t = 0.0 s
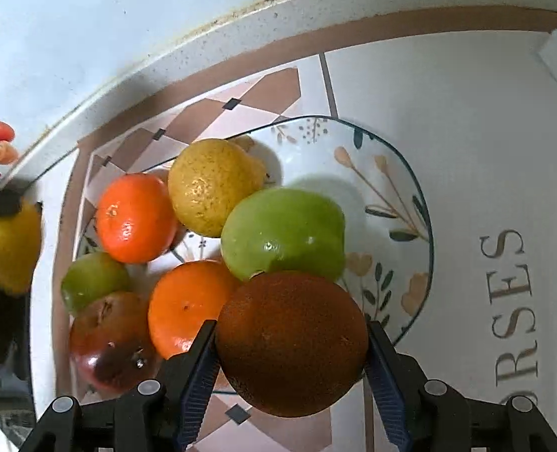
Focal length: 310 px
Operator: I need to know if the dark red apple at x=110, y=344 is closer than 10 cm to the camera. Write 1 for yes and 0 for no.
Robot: 0
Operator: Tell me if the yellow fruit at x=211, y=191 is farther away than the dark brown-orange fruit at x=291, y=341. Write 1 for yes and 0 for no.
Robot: 1
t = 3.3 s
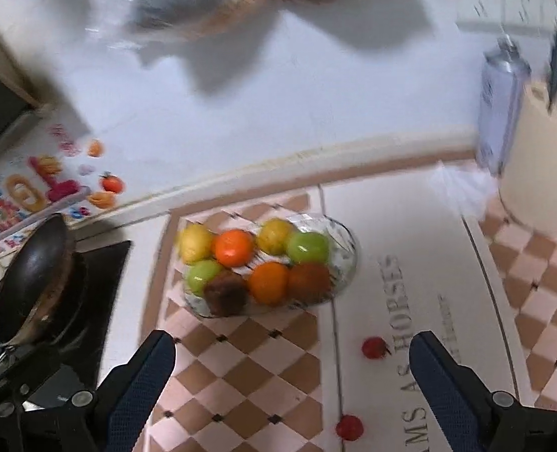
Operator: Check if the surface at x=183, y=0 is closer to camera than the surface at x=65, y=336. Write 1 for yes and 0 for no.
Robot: 1
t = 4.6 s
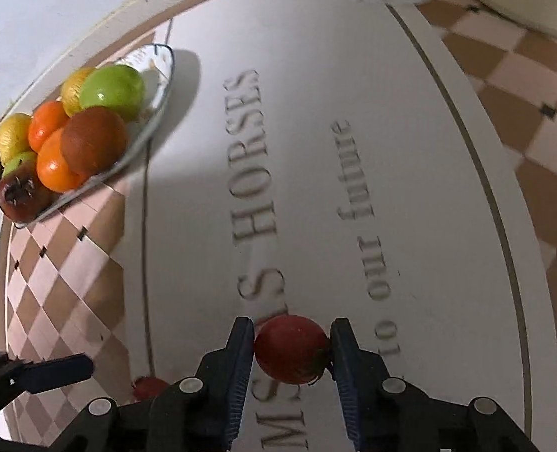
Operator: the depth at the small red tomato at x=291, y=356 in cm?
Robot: 11.3 cm
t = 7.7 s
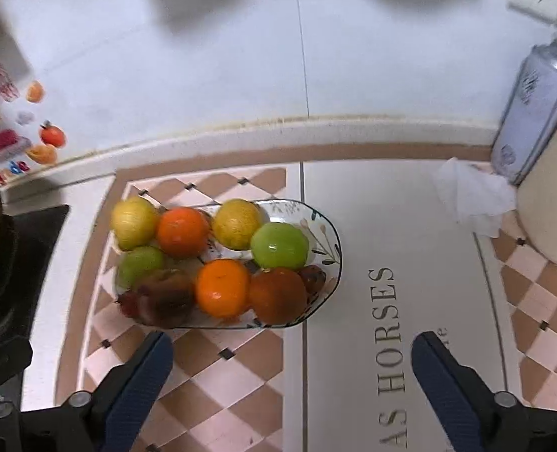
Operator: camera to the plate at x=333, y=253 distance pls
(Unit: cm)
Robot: 32.8 cm
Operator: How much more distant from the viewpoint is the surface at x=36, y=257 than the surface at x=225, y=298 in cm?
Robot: 13.0 cm
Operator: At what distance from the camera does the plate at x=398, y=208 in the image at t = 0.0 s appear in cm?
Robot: 15.1 cm
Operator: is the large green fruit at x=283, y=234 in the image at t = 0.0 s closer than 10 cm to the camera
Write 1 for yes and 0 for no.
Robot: 0
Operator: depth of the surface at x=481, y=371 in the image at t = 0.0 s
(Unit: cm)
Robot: 12.6 cm
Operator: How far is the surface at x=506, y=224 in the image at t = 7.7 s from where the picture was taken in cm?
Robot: 34.0 cm
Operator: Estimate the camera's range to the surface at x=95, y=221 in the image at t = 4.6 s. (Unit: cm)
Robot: 23.7 cm
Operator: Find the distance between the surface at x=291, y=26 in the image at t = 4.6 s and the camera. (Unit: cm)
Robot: 22.8 cm
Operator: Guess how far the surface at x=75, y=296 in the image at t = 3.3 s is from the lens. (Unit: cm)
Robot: 48.5 cm
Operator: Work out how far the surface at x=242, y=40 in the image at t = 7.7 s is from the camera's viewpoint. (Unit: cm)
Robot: 32.7 cm
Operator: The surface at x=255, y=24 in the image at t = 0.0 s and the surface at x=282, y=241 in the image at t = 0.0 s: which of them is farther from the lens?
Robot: the surface at x=255, y=24 in the image at t = 0.0 s
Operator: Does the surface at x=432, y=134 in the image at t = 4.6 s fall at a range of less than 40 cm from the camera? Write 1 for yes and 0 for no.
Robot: 1
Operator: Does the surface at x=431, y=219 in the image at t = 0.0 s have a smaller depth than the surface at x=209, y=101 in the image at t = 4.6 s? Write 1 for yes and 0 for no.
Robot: 1
